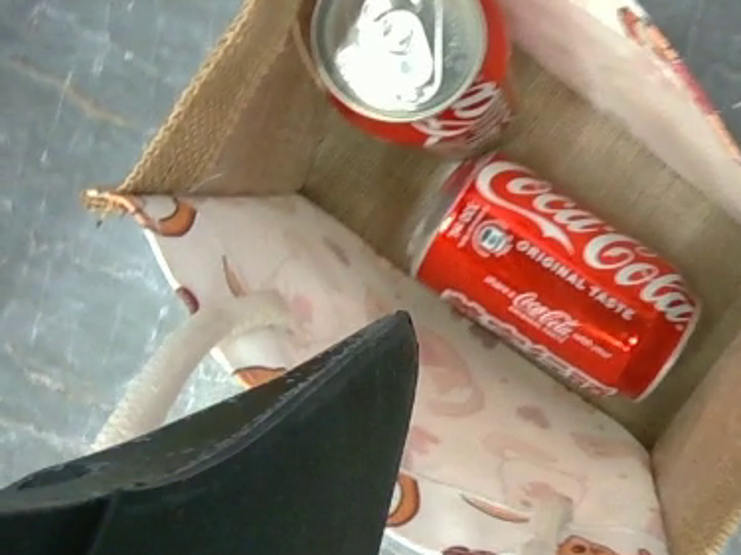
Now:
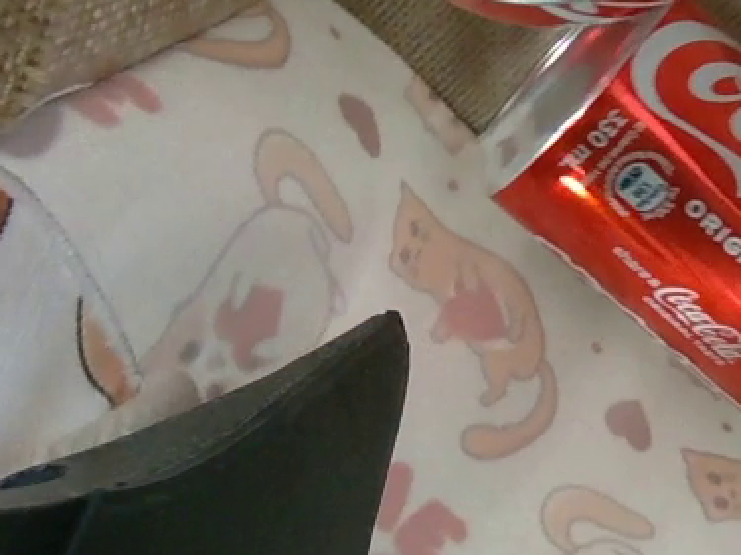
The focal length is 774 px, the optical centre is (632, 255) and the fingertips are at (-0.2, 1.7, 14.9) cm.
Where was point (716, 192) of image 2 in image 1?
[532, 235]
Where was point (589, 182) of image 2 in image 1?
[465, 242]
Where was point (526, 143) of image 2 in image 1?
[432, 235]
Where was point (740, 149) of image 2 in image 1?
[540, 214]
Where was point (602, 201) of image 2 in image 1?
[473, 250]
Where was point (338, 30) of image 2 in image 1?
[320, 208]
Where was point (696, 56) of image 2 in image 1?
[513, 175]
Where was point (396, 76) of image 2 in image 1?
[355, 237]
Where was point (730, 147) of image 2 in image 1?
[535, 213]
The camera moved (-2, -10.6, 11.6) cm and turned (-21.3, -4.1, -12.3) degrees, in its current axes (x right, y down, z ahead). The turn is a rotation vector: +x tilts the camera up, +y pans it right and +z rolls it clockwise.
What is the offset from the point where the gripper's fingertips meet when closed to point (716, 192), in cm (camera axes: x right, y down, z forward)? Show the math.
In image 1: (532, 235)
Lens distortion: small
Without the rotation = (532, 235) rotated by (21.3, 4.1, 12.3) degrees = (622, -84)
Parallax in y = -84 − 192 = -276 px
Pixels from centre = -84 − 255 = -339 px
Depth = (focal length × move down − pixels from centre × move ahead) / parallax = (774 × (-10.6) − (-339) × 11.6) / (-276) = (-8204.4 − (-3932.4)) / (-276) = -4272 / (-276) = 15.5 cm
Right of the camera = (x − centre x) × depth / focal length = (716 − 632) × 15.5 / 774 = 1.7 cm
Down from the camera = (y − centre y) × depth / focal length = (192 − 255) × 15.5 / 774 = -1.3 cm
Offset = (right, down, depth) − fingertips = (1.7, -1.3, 15.5) − (-0.2, 1.7, 14.9) = (1.9, -3.0, 0.6) cm
Between the fingers? no
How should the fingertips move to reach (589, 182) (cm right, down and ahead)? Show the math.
In image 1: (465, 242)
Lens distortion: small
Without the rotation = (465, 242) rotated by (21.3, 4.1, 12.3) degrees = (550, -91)
Parallax in y = -91 − 182 = -273 px
Pixels from centre = -91 − 255 = -346 px
Depth = (focal length × move down − pixels from centre × move ahead) / parallax = (774 × (-10.6) − (-346) × 11.6) / (-273) = (-8204.4 − (-4013.6)) / (-273) = -4190.8 / (-273) = 15.4 cm
Right of the camera = (x − centre x) × depth / focal length = (589 − 632) × 15.4 / 774 = -0.9 cm
Down from the camera = (y − centre y) × depth / focal length = (182 − 255) × 15.4 / 774 = -1.5 cm
Offset = (right, down, depth) − fingertips = (-0.9, -1.5, 15.4) − (-0.2, 1.7, 14.9) = (-0.7, -3.2, 0.5) cm
Between the fingers? no
